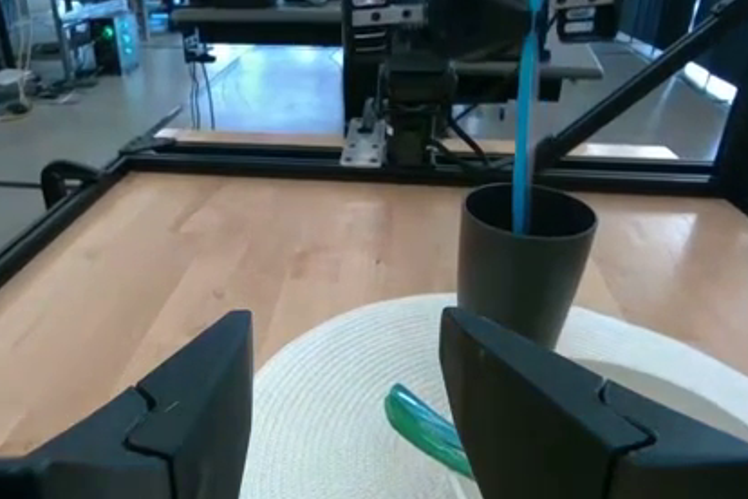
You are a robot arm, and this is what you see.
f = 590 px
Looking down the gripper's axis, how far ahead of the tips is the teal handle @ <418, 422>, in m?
0.112 m

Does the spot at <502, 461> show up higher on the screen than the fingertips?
Nope

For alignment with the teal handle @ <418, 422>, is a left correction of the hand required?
Nope

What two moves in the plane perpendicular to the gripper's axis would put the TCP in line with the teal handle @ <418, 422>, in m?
Right 0.045 m, down 0.110 m

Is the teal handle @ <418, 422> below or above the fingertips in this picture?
Below

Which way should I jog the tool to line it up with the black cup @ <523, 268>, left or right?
Right

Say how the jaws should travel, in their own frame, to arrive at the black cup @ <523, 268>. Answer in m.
Right 0.119 m, down 0.077 m, forward 0.201 m

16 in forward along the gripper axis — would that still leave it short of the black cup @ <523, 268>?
Nope

